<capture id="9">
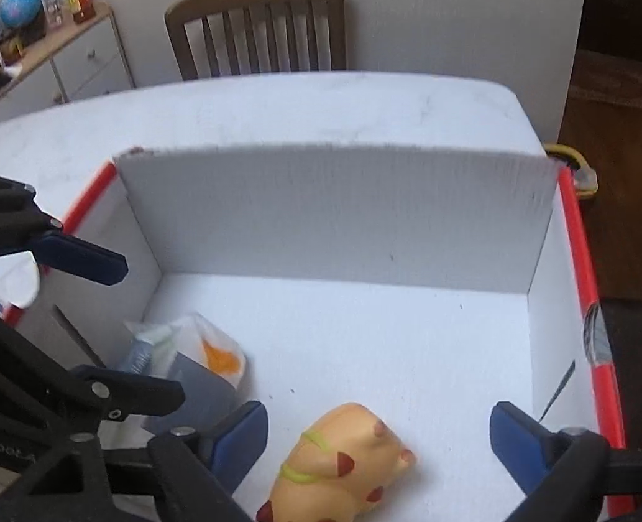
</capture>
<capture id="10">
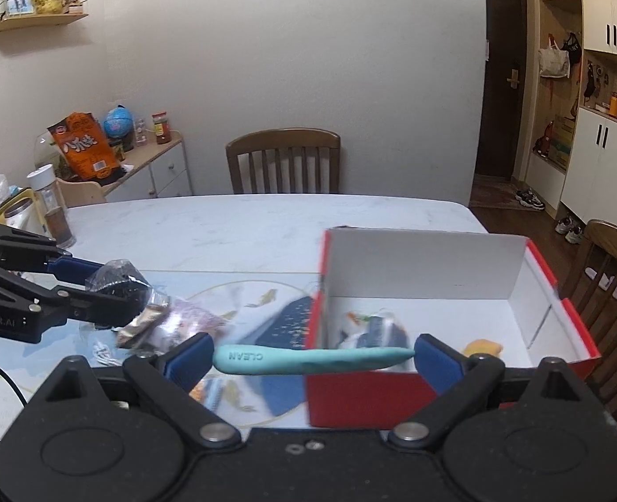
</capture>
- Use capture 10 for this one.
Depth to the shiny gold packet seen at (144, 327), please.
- 0.356 m.
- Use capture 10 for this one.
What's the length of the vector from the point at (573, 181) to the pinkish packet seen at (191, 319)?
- 2.660 m.
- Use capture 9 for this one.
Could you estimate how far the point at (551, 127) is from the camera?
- 1.202 m.
